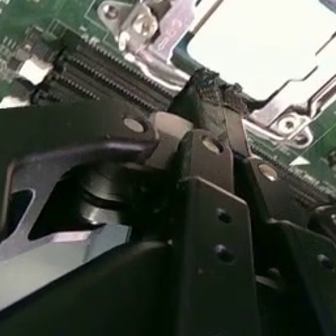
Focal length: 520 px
- the spot at (202, 267) camera distance: 8 cm
- the spot at (136, 161) distance from lens: 11 cm
- depth reading for the spot at (106, 18): 19 cm
- the spot at (305, 50) range from camera: 18 cm
- depth to the spot at (204, 35): 18 cm
